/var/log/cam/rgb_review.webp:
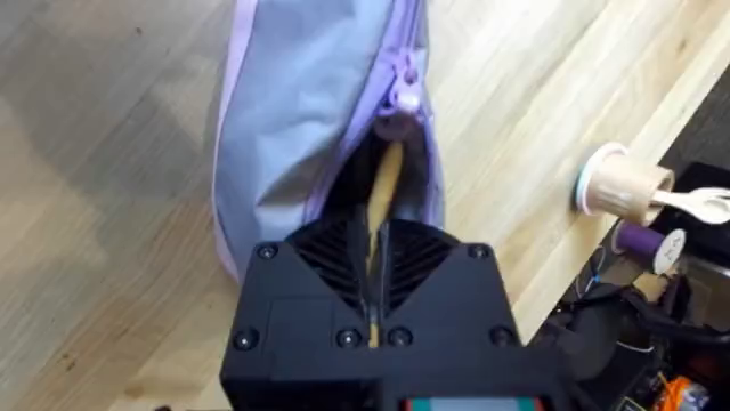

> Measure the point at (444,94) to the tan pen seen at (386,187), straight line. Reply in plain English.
Roughly 142 mm in a straight line.
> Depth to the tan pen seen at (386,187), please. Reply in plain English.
Around 185 mm.
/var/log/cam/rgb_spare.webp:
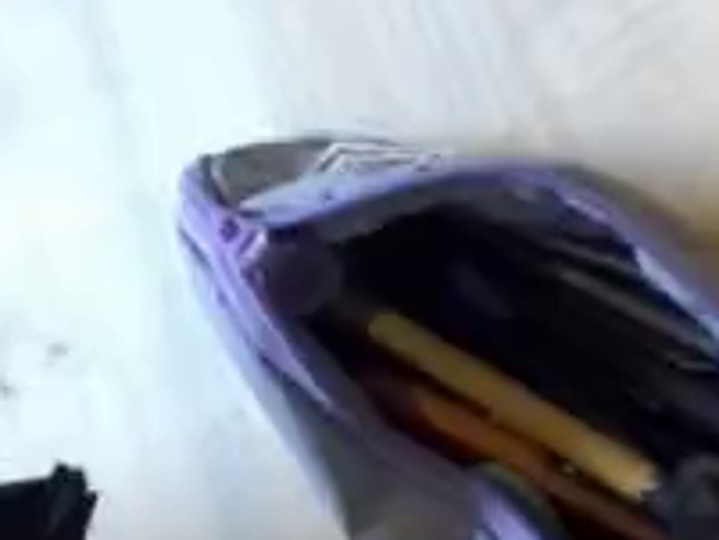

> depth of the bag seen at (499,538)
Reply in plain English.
Somewhere near 296 mm.
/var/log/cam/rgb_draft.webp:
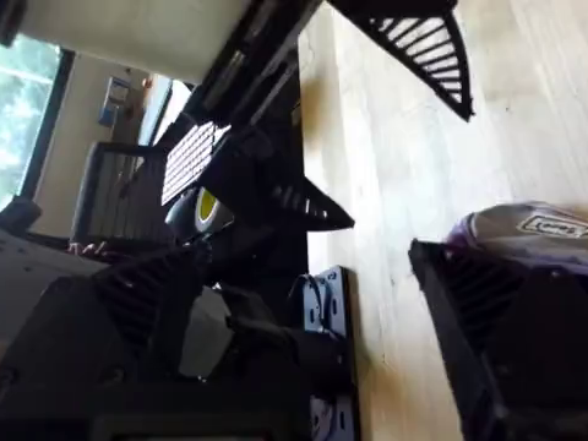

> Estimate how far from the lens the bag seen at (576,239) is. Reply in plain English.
About 235 mm from the camera.
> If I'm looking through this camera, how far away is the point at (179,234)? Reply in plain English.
837 mm or so.
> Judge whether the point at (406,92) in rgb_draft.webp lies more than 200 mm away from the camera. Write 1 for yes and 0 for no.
1
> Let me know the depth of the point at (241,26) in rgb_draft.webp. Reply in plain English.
Roughly 219 mm from the viewpoint.
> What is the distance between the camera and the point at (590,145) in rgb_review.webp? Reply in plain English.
The point at (590,145) in rgb_review.webp sits about 430 mm away.
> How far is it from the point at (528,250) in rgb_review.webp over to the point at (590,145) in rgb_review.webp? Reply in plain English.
approx 125 mm
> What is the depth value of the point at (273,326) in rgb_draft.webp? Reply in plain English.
About 399 mm.
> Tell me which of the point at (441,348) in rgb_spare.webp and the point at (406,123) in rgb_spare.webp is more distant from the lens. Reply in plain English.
The point at (406,123) in rgb_spare.webp is the more distant one.
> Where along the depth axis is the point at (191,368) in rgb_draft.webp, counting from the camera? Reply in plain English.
It's roughly 349 mm from the lens.
